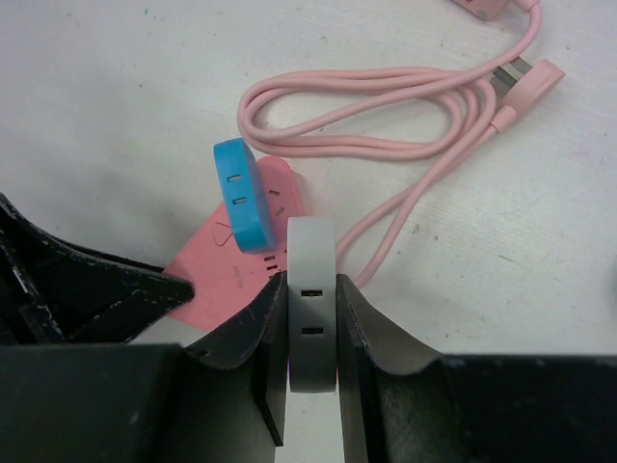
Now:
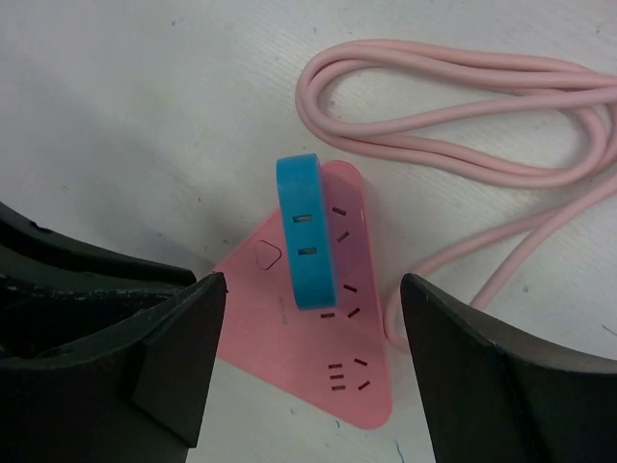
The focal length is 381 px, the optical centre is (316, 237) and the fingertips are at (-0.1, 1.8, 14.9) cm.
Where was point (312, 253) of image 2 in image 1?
[244, 201]
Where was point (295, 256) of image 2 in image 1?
[231, 206]
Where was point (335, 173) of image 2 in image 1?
[268, 164]
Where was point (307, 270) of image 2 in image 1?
[241, 217]
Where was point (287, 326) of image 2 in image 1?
[243, 289]
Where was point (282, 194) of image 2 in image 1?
[219, 165]
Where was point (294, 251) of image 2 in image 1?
[230, 202]
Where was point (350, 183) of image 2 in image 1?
[280, 171]
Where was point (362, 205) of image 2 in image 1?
[292, 188]
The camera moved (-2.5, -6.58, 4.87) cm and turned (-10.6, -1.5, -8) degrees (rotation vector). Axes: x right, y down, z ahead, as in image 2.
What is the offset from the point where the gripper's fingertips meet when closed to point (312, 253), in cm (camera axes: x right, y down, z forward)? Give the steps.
In image 1: (244, 201)
Lens distortion: small
Corrected for the turn = (244, 201) rotated by (10.6, 1.5, 8) degrees = (263, 119)
Shift in y = 119 - 253 = -134 px
Pixels from centre = 119 - 237 = -118 px
Depth = (focal length · move down - pixels from centre · move ahead) / shift = (381 · (-6.58) - (-118) · 4.87) / (-134) = (-2506.98 - (-574.66)) / (-134) = -1932.32 / (-134) = 14.4 cm
Right of the camera = (x - centre x) · depth / focal length = (312 - 316) · 14.4 / 381 = -0.2 cm
Down from the camera = (y - centre y) · depth / focal length = (253 - 237) · 14.4 / 381 = 0.6 cm
Offset = (right, down, depth) - fingertips = (-0.2, 0.6, 14.4) - (-0.1, 1.8, 14.9) = (-0.1, -1.2, -0.5) cm
Between the fingers? maybe
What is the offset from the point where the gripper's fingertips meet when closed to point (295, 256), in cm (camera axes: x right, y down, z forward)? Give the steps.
In image 1: (231, 206)
Lens distortion: small
Corrected for the turn = (231, 206) rotated by (10.6, 1.5, 8) degrees = (249, 122)
Shift in y = 122 - 256 = -134 px
Pixels from centre = 122 - 237 = -115 px
Depth = (focal length · move down - pixels from centre · move ahead) / shift = (381 · (-6.58) - (-115) · 4.87) / (-134) = (-2506.98 - (-560.05)) / (-134) = -1946.93 / (-134) = 14.5 cm
Right of the camera = (x - centre x) · depth / focal length = (295 - 316) · 14.5 / 381 = -0.8 cm
Down from the camera = (y - centre y) · depth / focal length = (256 - 237) · 14.5 / 381 = 0.7 cm
Offset = (right, down, depth) - fingertips = (-0.8, 0.7, 14.5) - (-0.1, 1.8, 14.9) = (-0.7, -1.1, -0.4) cm
Between the fingers? maybe
